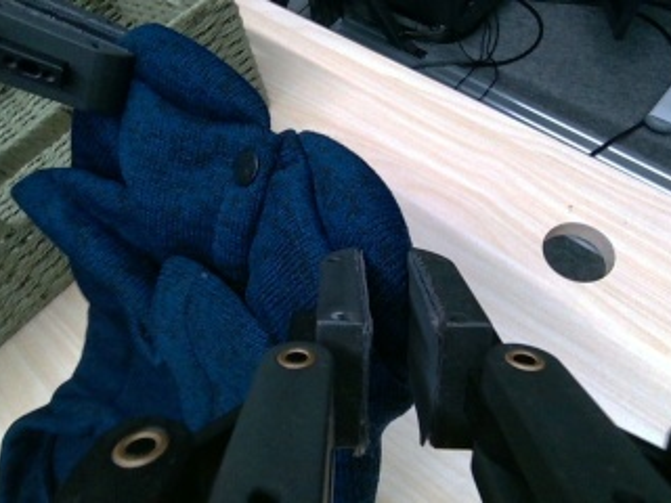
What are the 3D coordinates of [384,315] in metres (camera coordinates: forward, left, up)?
(0.105, -0.011, -0.015)

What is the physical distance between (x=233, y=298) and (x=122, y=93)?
0.08 m

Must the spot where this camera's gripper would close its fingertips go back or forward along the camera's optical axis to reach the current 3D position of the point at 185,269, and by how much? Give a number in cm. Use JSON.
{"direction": "forward", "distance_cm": 2.9}

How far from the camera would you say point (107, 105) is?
153mm

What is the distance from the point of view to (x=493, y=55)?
141.9 cm

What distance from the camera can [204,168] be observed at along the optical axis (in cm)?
14.5

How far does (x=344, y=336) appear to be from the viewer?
7.4 cm

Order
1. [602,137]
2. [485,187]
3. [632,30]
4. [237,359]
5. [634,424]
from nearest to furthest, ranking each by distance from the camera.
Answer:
[237,359] < [634,424] < [485,187] < [602,137] < [632,30]

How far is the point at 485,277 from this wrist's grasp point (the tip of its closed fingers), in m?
0.24

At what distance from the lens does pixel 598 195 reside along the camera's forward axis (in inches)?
13.79

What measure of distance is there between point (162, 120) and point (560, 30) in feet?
5.36

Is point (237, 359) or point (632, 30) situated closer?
point (237, 359)

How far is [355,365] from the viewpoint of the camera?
0.07 meters

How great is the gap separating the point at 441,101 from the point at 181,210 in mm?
336

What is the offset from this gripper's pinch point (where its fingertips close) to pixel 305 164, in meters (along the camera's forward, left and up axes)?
(0.014, 0.018, 0.031)

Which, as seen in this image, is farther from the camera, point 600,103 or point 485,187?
point 600,103

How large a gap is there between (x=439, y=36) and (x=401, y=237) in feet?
4.98

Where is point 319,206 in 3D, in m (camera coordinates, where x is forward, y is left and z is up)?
(0.118, 0.004, 0.012)

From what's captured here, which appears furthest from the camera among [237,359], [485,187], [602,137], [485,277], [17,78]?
[602,137]

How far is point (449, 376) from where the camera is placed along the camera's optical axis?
0.07 metres

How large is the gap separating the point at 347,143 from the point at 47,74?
11.23 inches

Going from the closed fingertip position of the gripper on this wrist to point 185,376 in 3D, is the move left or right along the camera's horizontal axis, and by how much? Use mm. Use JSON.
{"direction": "left", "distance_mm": 51}

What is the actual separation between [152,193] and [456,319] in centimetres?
10.9

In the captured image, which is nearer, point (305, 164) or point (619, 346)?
point (305, 164)

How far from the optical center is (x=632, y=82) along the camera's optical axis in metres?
1.29

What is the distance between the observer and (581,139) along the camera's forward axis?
1.22 meters

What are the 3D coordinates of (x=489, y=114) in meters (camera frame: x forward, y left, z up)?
(0.404, -0.137, 0.122)
